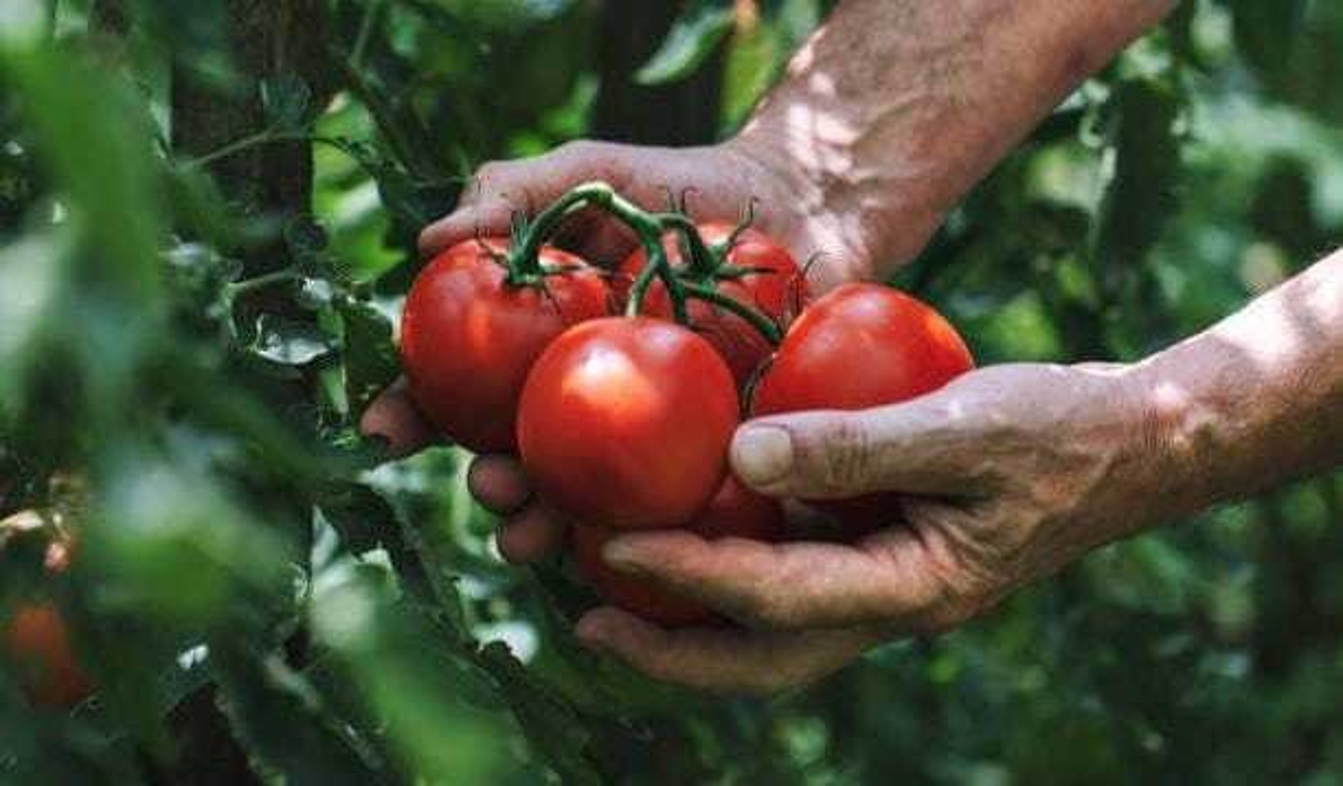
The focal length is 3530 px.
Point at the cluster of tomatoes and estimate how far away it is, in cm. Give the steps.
Location: (652, 376)
Edges: (411, 380), (968, 367)
Span in the image = sqrt((968 - 411)**2 + (380 - 367)**2) = 557 px
Actual span ~ 16.0 cm
Depth = focal length * actual span / span in the image = 3530 * 16.0 / 557 = 101.4 cm
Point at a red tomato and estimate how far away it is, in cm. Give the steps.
Location: (861, 367)
Edges: (819, 506), (907, 295)
Span in the image = sqrt((907 - 819)**2 + (506 - 295)**2) = 229 px
Actual span ~ 6.5 cm
Depth = focal length * actual span / span in the image = 3530 * 6.5 / 229 = 100.2 cm
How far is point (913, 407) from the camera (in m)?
0.99
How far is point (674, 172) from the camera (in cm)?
118.7
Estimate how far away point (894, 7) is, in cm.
129.4
